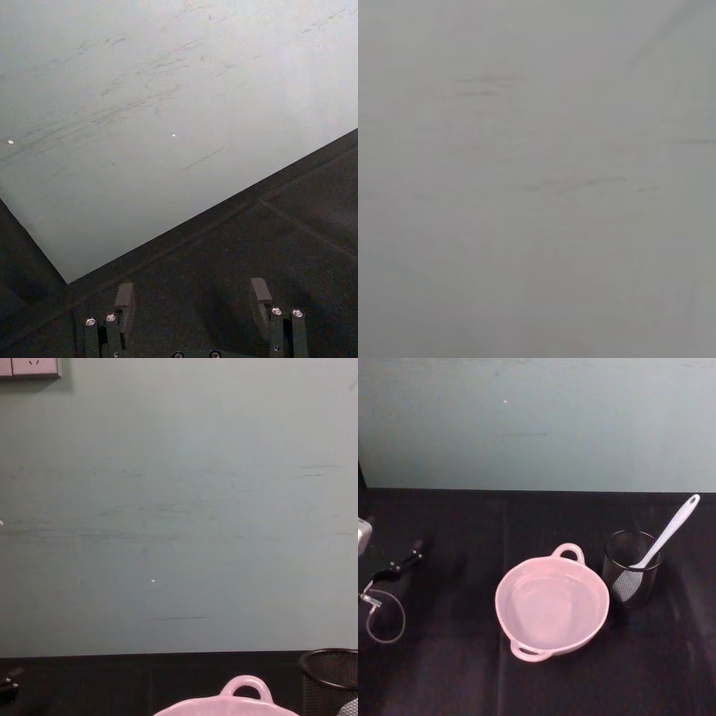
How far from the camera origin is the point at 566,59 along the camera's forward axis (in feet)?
2.52

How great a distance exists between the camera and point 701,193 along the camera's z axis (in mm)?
804

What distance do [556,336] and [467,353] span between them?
13.6cm

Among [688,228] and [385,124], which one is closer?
[385,124]

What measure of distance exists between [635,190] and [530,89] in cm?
20.1

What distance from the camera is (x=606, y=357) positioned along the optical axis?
82.4cm

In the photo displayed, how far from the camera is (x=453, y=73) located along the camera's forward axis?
29.87 inches

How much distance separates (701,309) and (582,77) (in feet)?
1.21

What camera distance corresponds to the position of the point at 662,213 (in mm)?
803

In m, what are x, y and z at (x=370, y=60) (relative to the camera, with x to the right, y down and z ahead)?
(-0.229, -0.163, 0.748)

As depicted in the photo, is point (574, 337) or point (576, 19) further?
point (574, 337)

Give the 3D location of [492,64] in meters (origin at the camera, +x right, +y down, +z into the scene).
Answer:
(-0.061, -0.153, 0.762)

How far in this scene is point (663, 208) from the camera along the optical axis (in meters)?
0.80

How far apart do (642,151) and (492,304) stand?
298mm

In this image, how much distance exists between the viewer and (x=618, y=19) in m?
0.77

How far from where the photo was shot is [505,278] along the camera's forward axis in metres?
0.80

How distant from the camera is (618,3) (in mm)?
765

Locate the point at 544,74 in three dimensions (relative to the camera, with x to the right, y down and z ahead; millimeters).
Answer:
(7, -138, 769)

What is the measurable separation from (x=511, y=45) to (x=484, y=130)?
117 mm

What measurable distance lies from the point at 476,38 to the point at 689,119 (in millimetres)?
304

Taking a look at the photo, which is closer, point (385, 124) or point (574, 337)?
point (385, 124)
